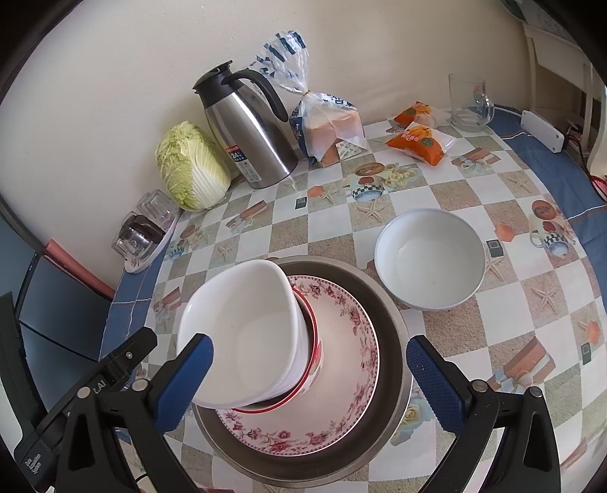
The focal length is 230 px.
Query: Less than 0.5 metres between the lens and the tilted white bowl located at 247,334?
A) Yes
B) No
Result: A
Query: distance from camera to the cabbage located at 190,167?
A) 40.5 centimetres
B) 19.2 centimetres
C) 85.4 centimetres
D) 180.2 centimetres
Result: A
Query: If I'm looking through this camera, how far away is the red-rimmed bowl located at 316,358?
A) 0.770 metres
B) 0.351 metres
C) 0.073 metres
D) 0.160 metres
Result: D
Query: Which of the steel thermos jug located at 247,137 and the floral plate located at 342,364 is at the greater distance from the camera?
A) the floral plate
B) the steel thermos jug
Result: B
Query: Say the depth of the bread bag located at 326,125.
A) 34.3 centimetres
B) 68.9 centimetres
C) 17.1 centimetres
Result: A
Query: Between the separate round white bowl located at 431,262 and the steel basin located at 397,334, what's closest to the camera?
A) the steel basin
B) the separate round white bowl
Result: A
